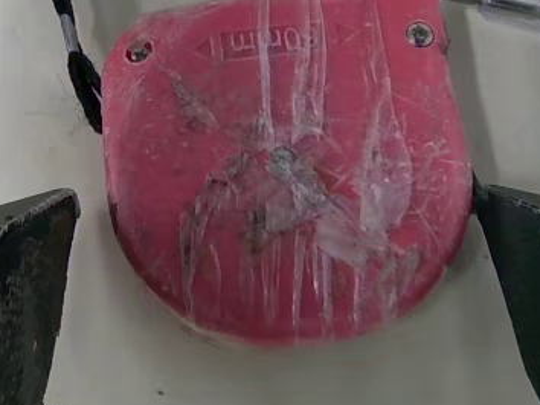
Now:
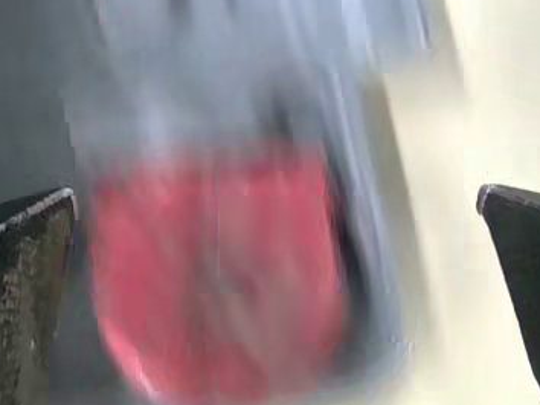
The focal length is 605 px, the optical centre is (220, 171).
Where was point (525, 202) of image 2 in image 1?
on the gripper
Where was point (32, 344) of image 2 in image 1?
on the gripper
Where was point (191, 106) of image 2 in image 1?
out of view
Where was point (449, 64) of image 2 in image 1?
out of view
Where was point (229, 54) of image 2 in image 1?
out of view
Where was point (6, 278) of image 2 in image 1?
on the gripper
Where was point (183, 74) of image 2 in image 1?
out of view
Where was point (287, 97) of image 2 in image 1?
out of view
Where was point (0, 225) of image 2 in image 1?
on the gripper
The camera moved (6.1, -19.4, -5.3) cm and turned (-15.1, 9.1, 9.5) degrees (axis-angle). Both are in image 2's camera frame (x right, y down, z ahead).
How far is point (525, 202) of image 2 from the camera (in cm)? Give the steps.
In image 1: it moves with the camera, so can't triangulate
Depth ~ 8.5 cm
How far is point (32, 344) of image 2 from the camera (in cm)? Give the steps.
In image 1: it moves with the camera, so can't triangulate
Depth ~ 7.9 cm
